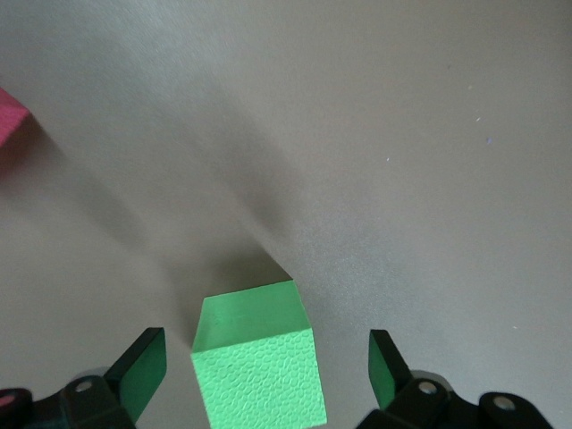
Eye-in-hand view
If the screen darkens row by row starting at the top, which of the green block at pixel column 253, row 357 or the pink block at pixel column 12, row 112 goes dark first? the pink block
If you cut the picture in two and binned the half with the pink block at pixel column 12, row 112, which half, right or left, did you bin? left
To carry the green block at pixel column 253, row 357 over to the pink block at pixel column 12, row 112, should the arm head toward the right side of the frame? no
